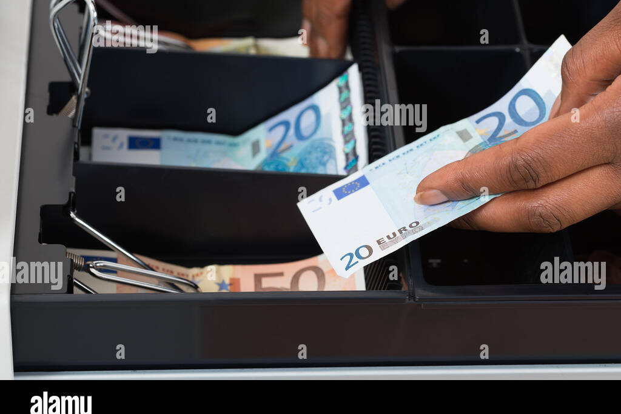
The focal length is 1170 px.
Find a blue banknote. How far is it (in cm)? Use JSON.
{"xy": [397, 174], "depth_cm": 50.5}
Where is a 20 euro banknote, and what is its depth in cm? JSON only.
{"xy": [263, 144], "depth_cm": 58.8}
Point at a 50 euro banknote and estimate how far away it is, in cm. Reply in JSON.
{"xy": [227, 274], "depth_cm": 53.1}
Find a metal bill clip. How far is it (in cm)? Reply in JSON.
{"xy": [86, 34], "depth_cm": 51.2}
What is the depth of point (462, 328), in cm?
47.7
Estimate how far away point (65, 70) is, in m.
0.512
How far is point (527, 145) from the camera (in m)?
0.452
